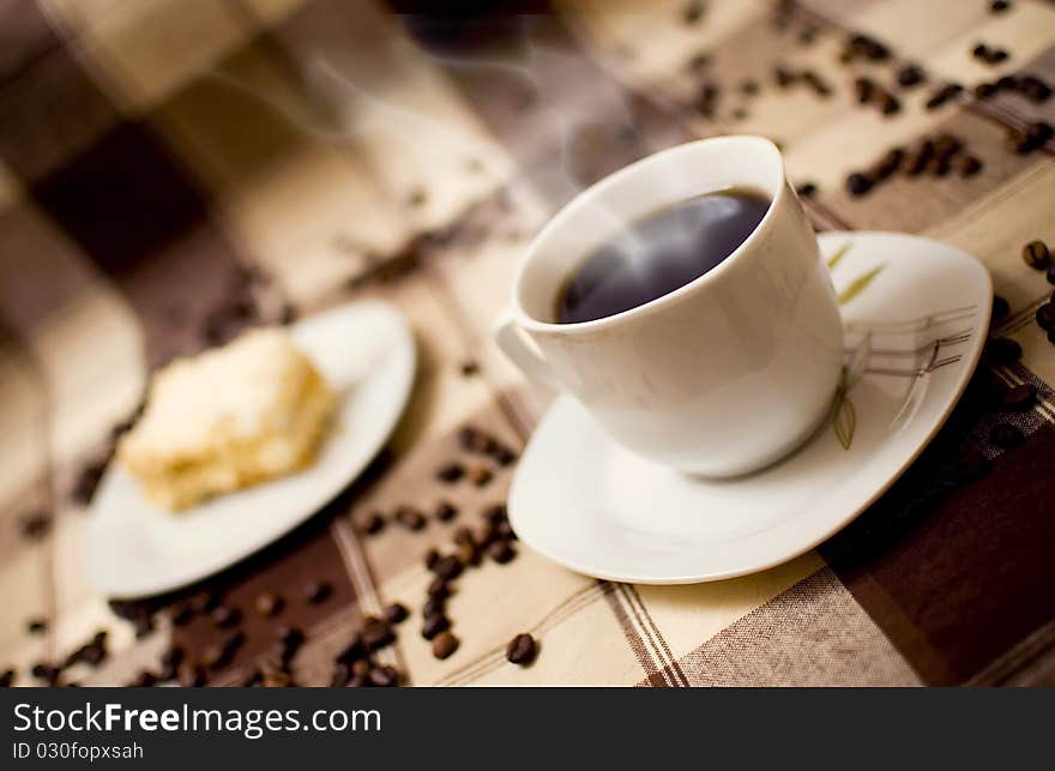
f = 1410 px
Q1. the white coffee cup at (692,335), width
Report lengths in millimeters.
A1. Something like 83 mm.

Q2. How long is the slice of cake in millimeters?
A2. Estimated 79 mm.

Q3. For the log: distance between the white saucer at (800,488) and the black coffee in cup at (659,253) in millimeters?
A3. I'd say 77 mm.

Q4. How much length does the cup rim have in millimeters?
A4. About 88 mm, I think.

Q5. quick check: the white coffee cup at (692,335) or the cup rim closer to cam?
A5. It's the white coffee cup.

Q6. Roughly how long would you say the black coffee in cup at (659,253) is in millimeters?
A6. Best guess, 66 mm.

Q7. Before I go further, how long is the white saucer at (800,488) in millimeters?
A7. 138 mm or so.

